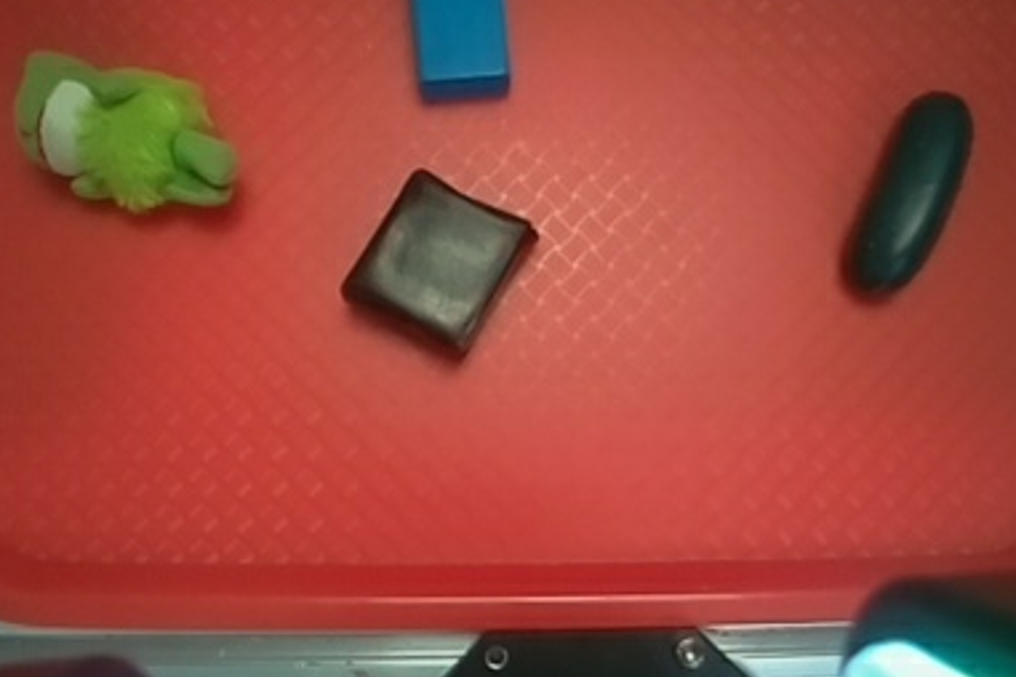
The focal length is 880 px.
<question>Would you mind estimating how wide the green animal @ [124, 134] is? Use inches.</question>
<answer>1.6 inches.</answer>
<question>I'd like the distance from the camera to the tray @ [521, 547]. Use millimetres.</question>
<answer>273 millimetres.</answer>
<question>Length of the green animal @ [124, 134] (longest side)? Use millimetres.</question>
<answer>66 millimetres.</answer>
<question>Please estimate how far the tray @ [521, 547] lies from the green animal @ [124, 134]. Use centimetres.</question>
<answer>16.8 centimetres.</answer>
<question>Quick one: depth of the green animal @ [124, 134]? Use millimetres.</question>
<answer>248 millimetres.</answer>
